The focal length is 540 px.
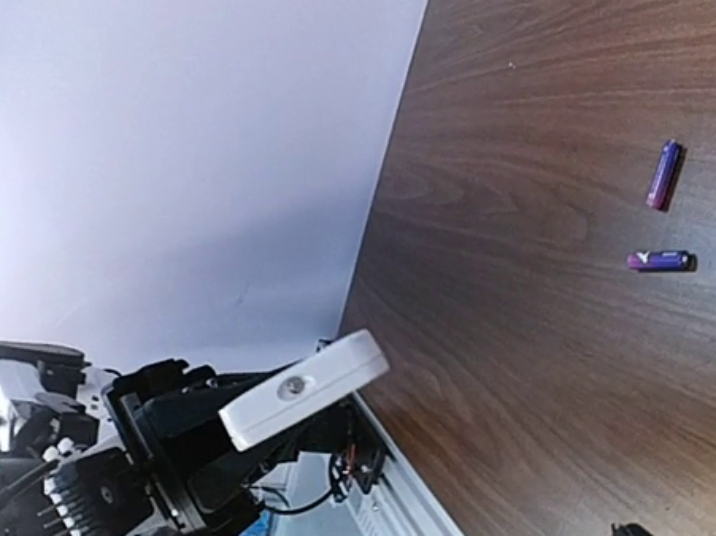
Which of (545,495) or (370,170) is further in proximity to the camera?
(370,170)

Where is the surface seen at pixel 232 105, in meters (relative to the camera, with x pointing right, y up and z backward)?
(-0.179, 0.230, -0.730)

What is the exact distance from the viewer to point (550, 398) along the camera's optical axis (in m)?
0.356

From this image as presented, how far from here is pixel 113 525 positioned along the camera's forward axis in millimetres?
179

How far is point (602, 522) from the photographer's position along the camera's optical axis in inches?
11.16

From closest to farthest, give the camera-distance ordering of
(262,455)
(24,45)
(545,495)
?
(262,455)
(545,495)
(24,45)

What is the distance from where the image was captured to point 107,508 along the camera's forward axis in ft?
0.600

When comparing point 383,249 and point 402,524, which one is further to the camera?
point 383,249

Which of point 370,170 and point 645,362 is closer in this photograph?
point 645,362

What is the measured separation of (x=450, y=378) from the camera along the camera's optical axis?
488mm

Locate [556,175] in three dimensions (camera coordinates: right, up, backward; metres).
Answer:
(0.154, 0.073, -0.398)

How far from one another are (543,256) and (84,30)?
671 mm

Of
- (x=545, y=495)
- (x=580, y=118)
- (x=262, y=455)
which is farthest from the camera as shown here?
(x=580, y=118)

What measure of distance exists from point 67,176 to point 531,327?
25.17 inches

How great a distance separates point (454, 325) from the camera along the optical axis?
49.8cm

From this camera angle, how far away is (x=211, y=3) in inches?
27.19

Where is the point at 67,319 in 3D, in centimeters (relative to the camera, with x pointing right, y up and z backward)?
(-43.1, -7.4, -71.8)

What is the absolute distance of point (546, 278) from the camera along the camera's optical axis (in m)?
0.387

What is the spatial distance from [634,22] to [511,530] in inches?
15.38

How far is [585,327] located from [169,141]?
60.4 centimetres

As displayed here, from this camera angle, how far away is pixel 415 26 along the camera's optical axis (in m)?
0.779

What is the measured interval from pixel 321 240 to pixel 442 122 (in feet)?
0.926

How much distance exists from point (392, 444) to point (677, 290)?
0.373 metres
